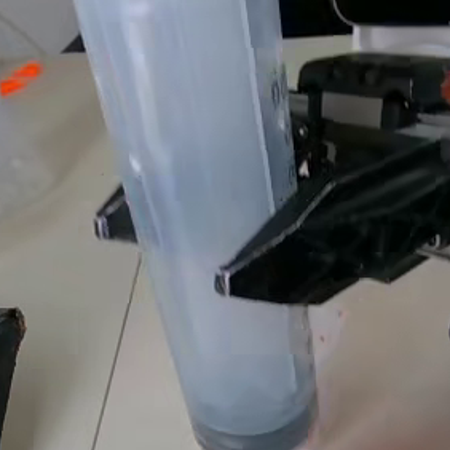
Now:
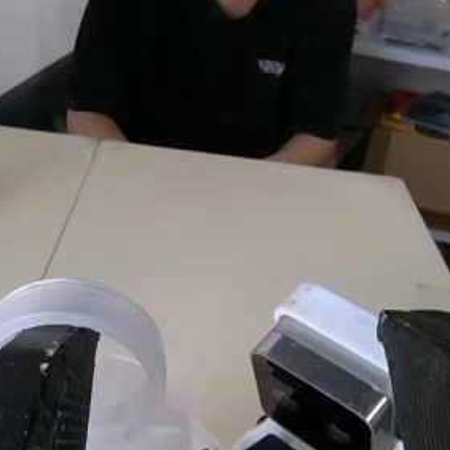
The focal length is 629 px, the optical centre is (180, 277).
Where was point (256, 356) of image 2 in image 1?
moved
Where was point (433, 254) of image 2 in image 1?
out of view
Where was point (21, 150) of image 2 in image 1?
hidden
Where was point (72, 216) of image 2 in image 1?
hidden
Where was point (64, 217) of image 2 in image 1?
hidden
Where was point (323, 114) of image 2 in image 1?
out of view
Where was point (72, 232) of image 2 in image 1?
hidden
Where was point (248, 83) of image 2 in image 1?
out of view
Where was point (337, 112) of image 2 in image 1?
out of view
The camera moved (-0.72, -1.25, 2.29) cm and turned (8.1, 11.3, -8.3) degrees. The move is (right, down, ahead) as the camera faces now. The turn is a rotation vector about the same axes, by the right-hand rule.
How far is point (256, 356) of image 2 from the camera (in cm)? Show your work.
In image 1: it moved, so can't triangulate
Estimated depth: about 18.5 cm
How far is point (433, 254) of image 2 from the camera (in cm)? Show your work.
In image 1: out of view, so can't triangulate
Estimated depth: about 66.8 cm
